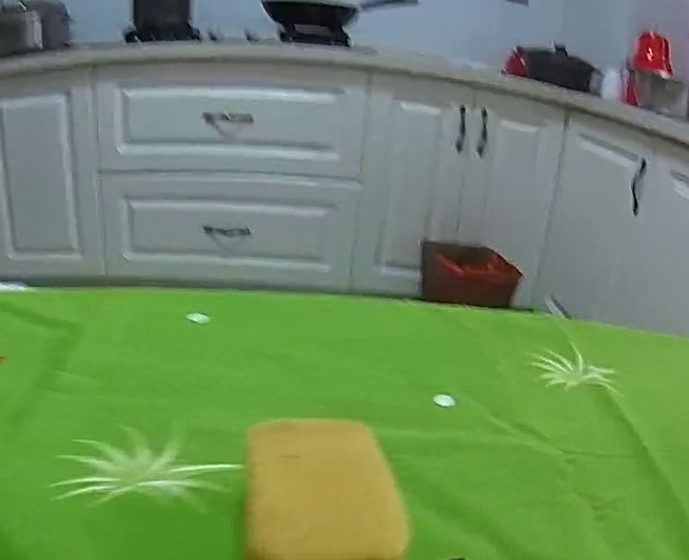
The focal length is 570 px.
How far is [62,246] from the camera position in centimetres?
155.7

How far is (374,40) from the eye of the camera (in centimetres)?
193.8

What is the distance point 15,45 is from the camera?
58.53 inches

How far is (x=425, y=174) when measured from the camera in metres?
1.591

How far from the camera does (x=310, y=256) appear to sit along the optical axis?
164.8 cm

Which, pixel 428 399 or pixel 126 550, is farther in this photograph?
pixel 428 399

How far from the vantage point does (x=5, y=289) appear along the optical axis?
34.8 centimetres

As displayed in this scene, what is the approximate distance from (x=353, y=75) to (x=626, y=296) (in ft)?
2.856

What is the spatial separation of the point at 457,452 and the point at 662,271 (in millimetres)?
1091

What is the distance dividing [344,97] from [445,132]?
0.288 metres

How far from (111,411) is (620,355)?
0.328m

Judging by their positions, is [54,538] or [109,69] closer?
[54,538]

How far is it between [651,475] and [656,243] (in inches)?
41.76

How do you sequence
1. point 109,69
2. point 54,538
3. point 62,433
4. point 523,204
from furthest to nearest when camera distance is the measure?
point 523,204 > point 109,69 > point 62,433 > point 54,538

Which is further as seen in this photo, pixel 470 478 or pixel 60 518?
pixel 470 478

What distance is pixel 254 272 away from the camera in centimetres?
165.1

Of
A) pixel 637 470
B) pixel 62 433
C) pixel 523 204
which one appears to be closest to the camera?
pixel 62 433

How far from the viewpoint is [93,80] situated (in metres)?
1.394

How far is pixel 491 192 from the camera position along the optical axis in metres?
1.621

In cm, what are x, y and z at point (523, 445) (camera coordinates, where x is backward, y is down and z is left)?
(-25.7, 7.3, -8.9)

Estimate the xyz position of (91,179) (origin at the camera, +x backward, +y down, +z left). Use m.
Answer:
(-1.494, -0.311, 0.692)

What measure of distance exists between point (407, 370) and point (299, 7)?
1570 millimetres

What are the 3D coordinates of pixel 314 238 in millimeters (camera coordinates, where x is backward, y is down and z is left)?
(-1631, -118, 81)
